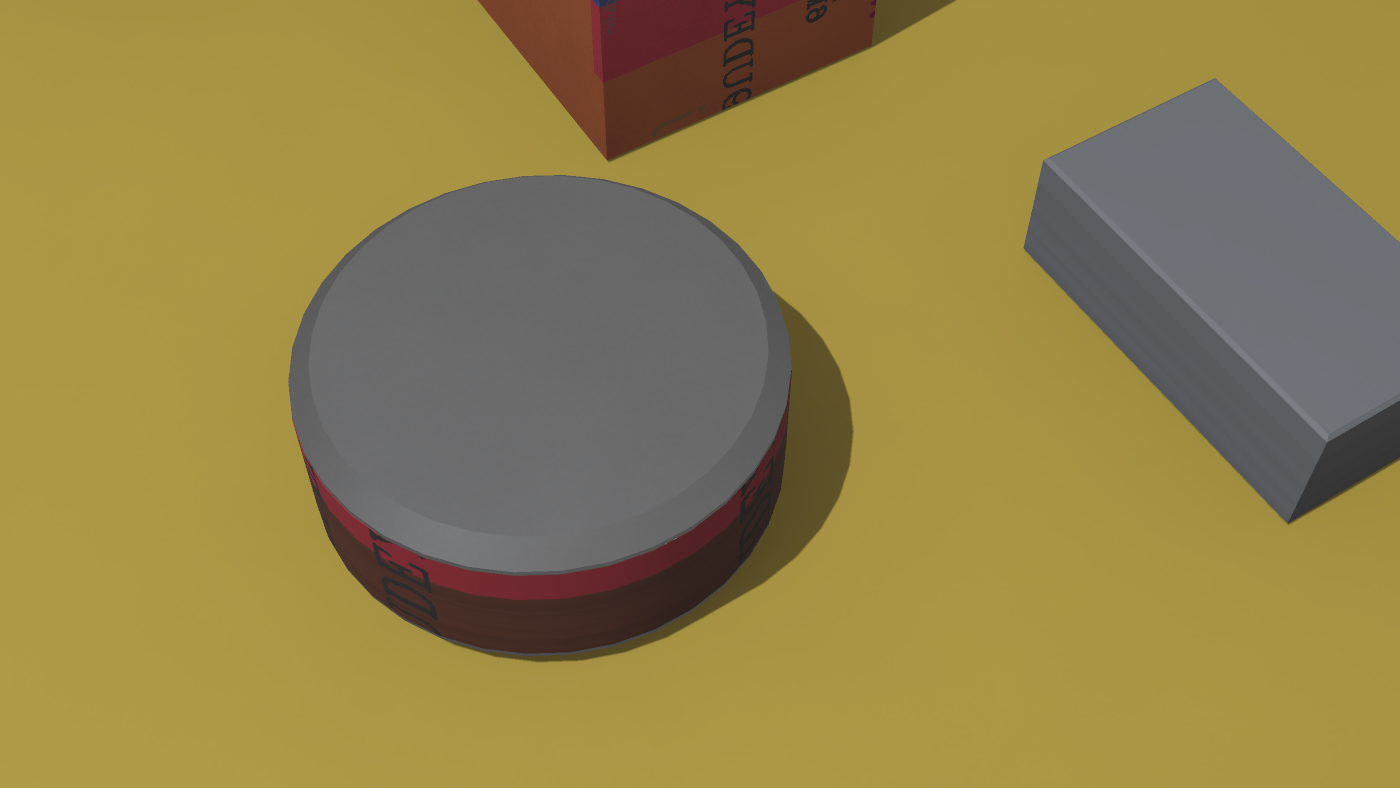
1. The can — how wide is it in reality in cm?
Roughly 8.1cm.
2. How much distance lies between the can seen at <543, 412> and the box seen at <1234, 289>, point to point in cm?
Straight line: 12.6cm.
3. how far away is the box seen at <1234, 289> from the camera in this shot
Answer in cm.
32.6cm from the camera.
